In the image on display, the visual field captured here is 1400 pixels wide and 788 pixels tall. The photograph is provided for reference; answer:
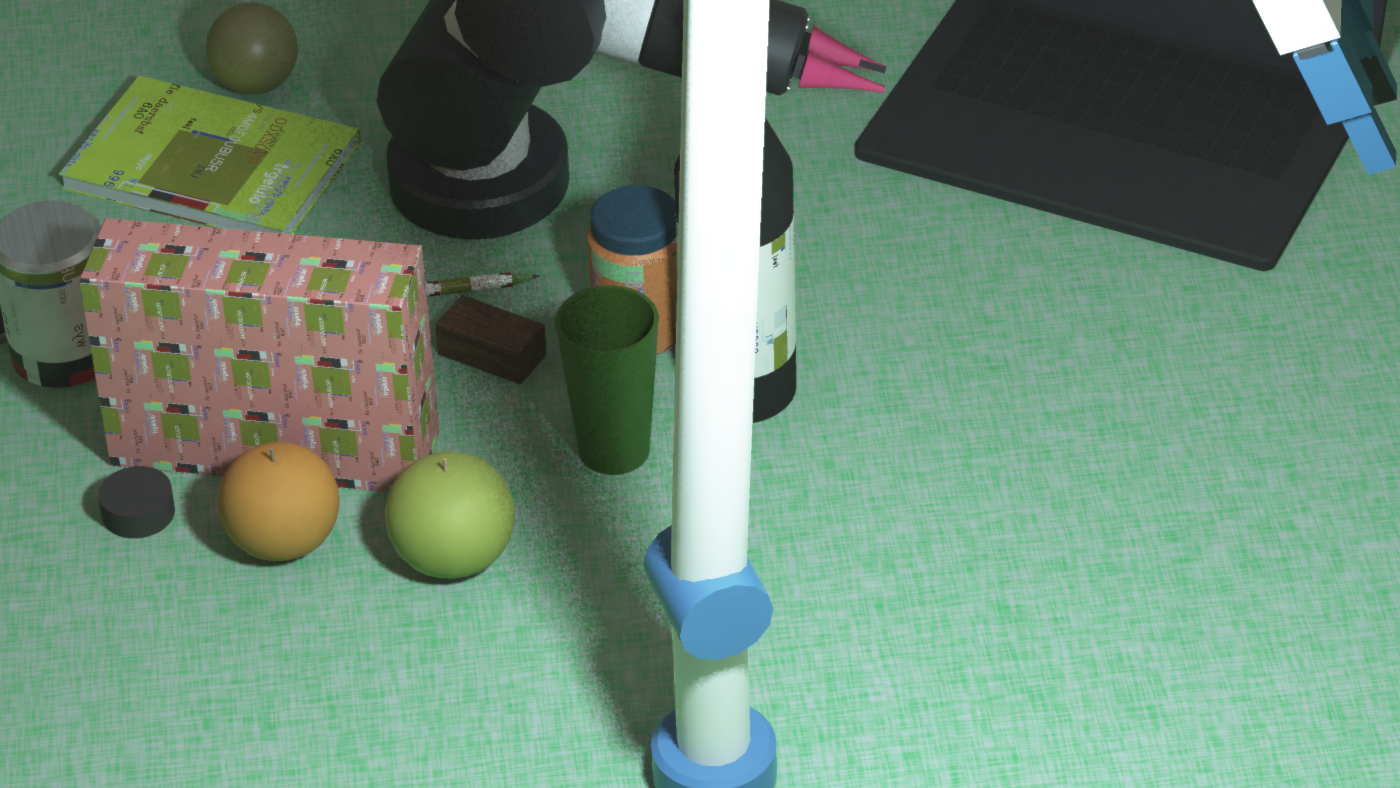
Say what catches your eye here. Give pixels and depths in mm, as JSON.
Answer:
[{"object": "can", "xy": [47, 292], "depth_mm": 2727}, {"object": "ball", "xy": [251, 48], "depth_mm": 2975}]

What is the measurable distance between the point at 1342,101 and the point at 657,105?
81.0cm

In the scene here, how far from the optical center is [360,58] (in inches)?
120.11

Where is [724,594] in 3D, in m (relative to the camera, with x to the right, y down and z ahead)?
(0.014, 0.114, 2.364)

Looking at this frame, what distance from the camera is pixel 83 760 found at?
99.88 inches

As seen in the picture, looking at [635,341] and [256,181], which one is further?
[256,181]

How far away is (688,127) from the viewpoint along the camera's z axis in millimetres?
2166

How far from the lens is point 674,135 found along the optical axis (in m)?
2.97

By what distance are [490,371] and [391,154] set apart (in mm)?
211

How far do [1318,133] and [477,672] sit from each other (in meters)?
0.76

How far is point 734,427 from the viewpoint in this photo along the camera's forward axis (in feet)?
7.53

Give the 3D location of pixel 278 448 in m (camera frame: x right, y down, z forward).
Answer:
(-0.268, 0.035, 2.638)

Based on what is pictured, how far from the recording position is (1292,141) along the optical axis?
292.8 centimetres

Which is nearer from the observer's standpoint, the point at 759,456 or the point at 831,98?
the point at 759,456

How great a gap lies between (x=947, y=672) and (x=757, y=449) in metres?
0.24

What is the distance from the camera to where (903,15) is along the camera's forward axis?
3.07 metres

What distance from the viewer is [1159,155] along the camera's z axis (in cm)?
292.3

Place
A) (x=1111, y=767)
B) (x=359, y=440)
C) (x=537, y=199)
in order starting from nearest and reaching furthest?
(x=1111, y=767), (x=359, y=440), (x=537, y=199)
